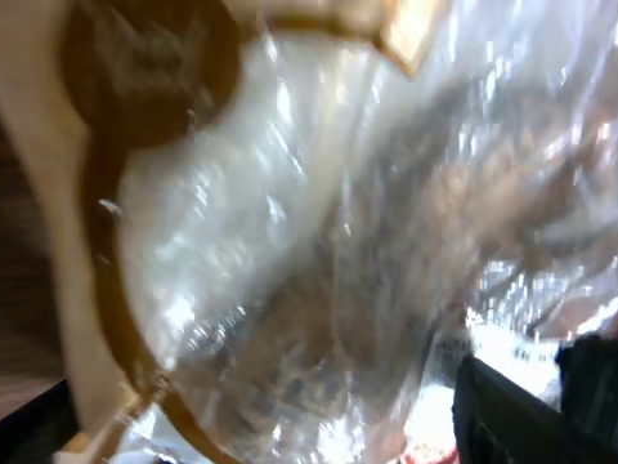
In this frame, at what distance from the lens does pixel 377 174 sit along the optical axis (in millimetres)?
79

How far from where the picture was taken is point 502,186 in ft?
0.291

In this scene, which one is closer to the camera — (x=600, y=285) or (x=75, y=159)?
(x=75, y=159)

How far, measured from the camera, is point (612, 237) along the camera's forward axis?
0.107 meters

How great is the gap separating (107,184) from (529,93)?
7.9 centimetres

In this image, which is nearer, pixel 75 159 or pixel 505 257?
pixel 75 159

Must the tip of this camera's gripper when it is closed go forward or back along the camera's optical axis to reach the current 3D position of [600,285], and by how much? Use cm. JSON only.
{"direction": "forward", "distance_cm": 1.8}

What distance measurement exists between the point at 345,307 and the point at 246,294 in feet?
0.067

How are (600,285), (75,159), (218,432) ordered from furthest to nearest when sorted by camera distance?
(600,285)
(218,432)
(75,159)

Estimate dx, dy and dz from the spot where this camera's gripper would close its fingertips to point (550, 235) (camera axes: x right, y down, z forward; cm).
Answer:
(6.3, -3.3, 0.5)

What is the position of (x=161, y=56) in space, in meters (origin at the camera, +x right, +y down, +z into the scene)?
(-0.022, -0.026, 0.060)

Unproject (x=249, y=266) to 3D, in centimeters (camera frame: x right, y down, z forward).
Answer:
(-1.2, 0.7, 8.1)

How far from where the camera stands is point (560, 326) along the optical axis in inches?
4.38

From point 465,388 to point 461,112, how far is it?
0.164 ft

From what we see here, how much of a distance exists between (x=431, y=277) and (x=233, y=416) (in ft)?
0.172

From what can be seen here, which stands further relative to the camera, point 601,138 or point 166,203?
point 601,138

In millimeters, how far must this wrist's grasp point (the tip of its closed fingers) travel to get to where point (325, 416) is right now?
14

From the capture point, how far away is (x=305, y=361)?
0.291 ft

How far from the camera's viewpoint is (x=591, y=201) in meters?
0.100

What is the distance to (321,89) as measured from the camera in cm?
6.8

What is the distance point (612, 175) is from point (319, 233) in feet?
0.233

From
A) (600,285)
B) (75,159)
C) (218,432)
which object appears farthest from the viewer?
(600,285)

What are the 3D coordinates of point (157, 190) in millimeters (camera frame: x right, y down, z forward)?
(-26, -7, 70)

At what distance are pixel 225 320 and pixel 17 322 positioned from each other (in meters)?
0.041

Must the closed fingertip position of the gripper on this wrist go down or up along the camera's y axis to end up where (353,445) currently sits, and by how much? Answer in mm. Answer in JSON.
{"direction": "down", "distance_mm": 17}

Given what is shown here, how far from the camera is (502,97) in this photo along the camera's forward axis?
3.16 inches

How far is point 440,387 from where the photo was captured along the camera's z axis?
9.3 cm
